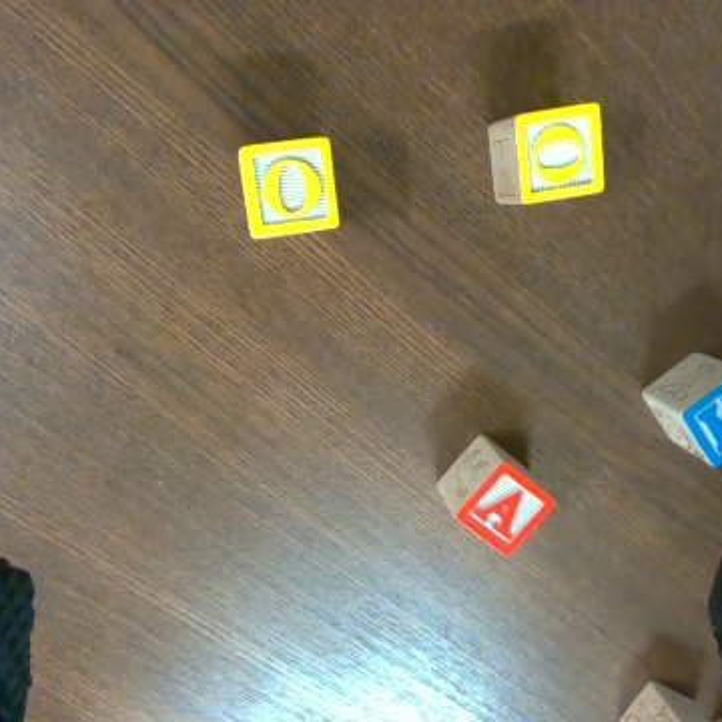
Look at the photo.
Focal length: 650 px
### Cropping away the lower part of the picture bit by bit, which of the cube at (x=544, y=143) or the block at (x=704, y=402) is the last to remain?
the cube

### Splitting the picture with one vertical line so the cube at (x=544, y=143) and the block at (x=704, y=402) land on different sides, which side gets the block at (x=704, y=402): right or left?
right

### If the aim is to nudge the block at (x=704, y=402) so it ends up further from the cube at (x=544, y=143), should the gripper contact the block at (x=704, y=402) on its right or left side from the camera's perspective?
left

